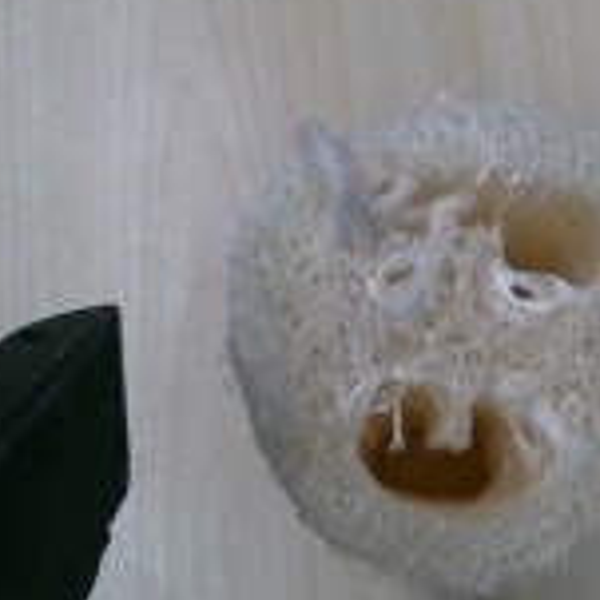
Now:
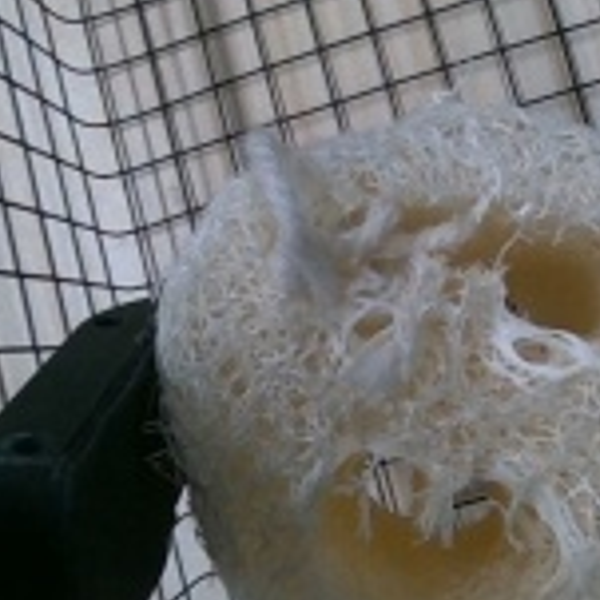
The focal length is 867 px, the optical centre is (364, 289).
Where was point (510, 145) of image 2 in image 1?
moved
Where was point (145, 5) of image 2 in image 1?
out of view
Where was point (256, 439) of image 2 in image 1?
moved
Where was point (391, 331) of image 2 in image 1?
moved
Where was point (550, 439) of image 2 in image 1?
moved
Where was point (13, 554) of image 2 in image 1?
on the gripper
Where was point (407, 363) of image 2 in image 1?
moved
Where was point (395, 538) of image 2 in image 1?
moved
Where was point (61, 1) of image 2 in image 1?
out of view
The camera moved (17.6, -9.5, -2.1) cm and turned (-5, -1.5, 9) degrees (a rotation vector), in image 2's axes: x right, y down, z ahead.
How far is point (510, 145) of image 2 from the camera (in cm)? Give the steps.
In image 1: it moved, so can't triangulate
Estimated depth ~ 8.1 cm
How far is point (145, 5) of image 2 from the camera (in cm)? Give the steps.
In image 1: out of view, so can't triangulate
Estimated depth ~ 20.2 cm
